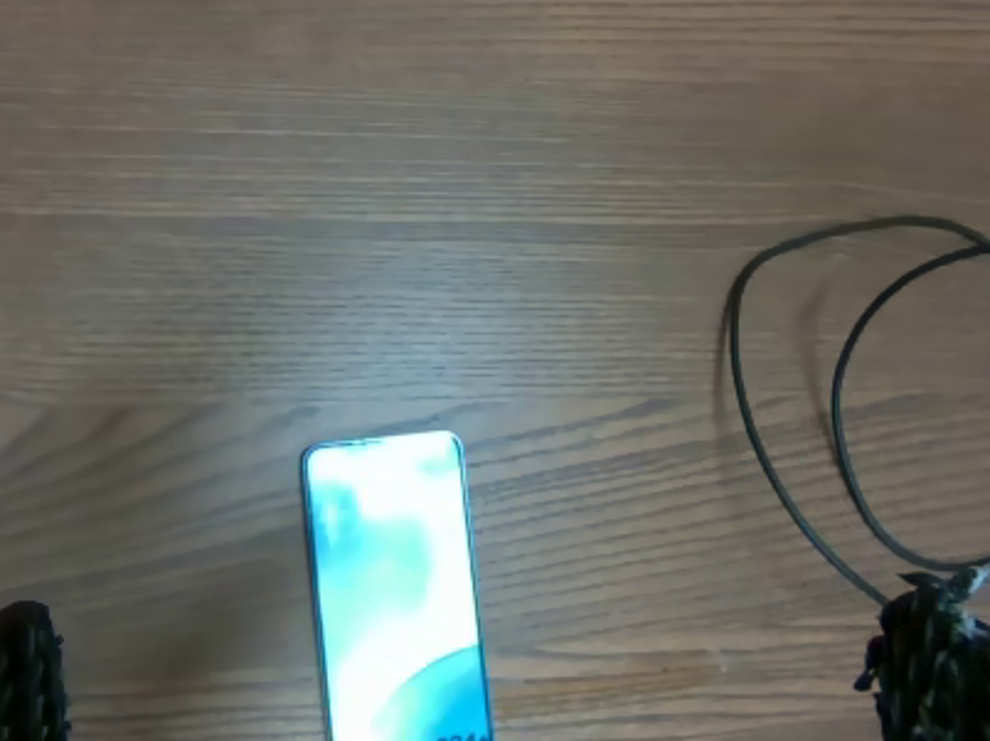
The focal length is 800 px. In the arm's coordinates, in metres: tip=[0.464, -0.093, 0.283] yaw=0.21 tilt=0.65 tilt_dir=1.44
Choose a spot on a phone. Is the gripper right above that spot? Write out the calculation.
Phone: pixel (410, 734)
Going straight down, the gripper lands at: (292, 525)
Gap right in the picture ≈ 0.055 m
Gap up in the picture ≈ -0.093 m
Picture right, in the arm's axes = (cos(yaw), sin(yaw)) = (cos(0.21), sin(0.21)) = (0.978, 0.208)
Picture up, in the arm's axes = (-sin(yaw), cos(yaw)) = (-0.208, 0.978)
Move = gap right × picture right + gap up × picture up = 0.055 × (0.978, 0.208) + (-0.093) × (-0.208, 0.978) = (0.073, -0.080) m
Target = tip + move = (0.464, -0.093) + (0.073, -0.080) = (0.537, -0.173) m
Distance to move = √(0.073² + (-0.080)²) = 0.108 m
Lined up (within 0.02 m)? 0.108 ≥ 0.02, so no
